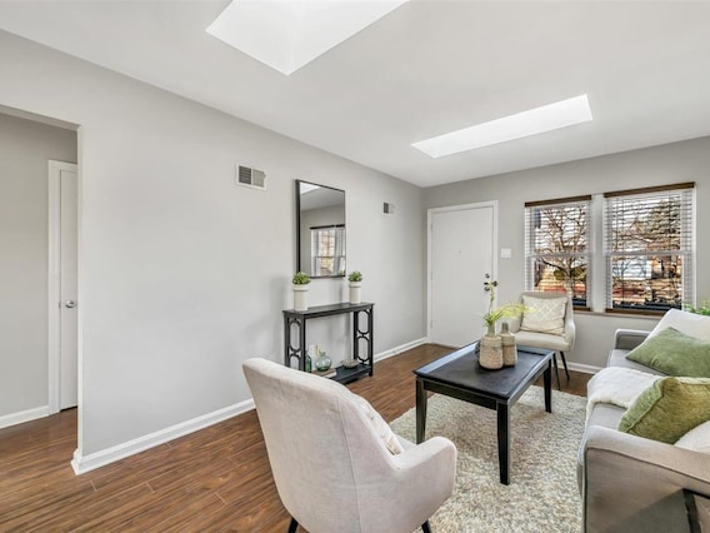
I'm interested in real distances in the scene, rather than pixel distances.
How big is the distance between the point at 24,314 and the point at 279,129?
2.55 m

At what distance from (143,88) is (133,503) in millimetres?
2538

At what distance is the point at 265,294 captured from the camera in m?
2.94

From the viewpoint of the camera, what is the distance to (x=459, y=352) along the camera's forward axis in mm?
2598

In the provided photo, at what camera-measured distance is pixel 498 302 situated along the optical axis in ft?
13.7

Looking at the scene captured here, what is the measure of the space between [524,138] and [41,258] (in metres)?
4.37

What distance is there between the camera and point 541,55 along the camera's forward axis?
1866 millimetres

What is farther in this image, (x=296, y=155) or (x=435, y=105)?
(x=296, y=155)

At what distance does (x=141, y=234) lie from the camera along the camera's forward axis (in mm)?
2208

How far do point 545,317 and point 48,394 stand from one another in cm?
469

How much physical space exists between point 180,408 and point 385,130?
285 centimetres

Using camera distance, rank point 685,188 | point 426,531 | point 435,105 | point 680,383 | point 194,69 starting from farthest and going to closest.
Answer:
point 685,188 > point 435,105 > point 194,69 > point 426,531 > point 680,383

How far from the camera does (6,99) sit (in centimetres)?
175

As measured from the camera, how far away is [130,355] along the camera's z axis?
2164 mm

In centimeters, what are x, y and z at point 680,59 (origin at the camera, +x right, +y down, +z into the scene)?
(194, -123, 186)

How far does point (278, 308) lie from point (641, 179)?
3972 mm

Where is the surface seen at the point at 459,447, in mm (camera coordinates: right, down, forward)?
(702, 1213, 2128)

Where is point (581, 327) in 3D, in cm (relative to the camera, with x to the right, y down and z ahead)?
(262, 70, 363)

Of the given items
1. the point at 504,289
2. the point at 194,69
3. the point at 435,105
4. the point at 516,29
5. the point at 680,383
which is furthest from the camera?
the point at 504,289

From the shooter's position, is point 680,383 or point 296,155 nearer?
point 680,383

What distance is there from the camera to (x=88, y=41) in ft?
5.99

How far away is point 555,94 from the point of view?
7.44ft

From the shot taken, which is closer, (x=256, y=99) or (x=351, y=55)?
(x=351, y=55)
